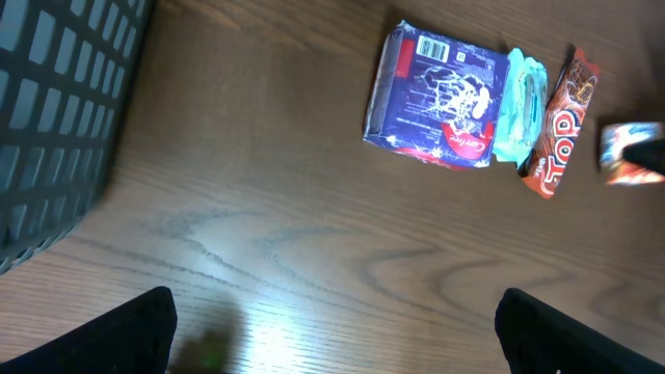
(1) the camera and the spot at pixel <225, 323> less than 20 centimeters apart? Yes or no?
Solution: no
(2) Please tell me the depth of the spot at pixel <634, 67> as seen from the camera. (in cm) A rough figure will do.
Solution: 44 centimeters
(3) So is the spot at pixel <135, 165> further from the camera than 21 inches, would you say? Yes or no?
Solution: no
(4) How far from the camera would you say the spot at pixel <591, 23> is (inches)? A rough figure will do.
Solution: 17 inches
